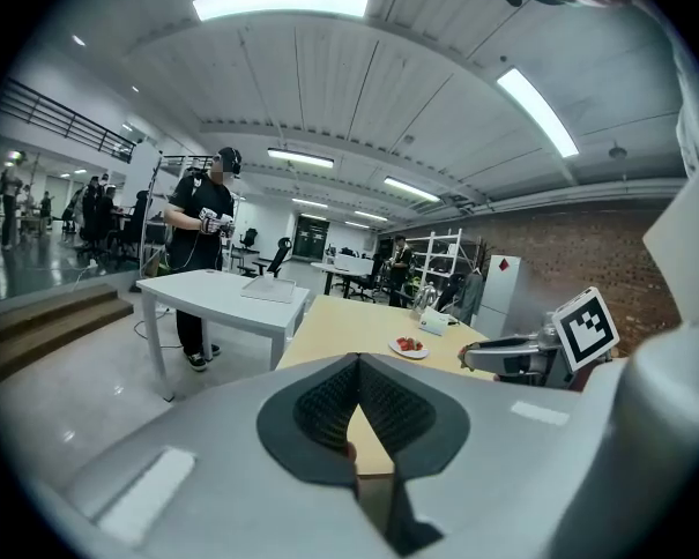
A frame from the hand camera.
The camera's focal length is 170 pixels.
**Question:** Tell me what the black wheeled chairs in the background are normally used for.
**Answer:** Sitting on

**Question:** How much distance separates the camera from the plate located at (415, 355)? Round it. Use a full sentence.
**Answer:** The scene depth at the plate located at (415, 355) is 0.6 m.

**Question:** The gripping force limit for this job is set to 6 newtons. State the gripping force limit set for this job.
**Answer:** The gripping force limit is 6 newtons.

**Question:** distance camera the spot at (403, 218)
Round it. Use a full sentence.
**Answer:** The spot at (403, 218) lies at roughly 5.1 m from the camera.

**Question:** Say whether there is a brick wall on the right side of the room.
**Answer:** Yes, there is.

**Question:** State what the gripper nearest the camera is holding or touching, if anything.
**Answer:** The gripper doesn't appear to be holding anything.

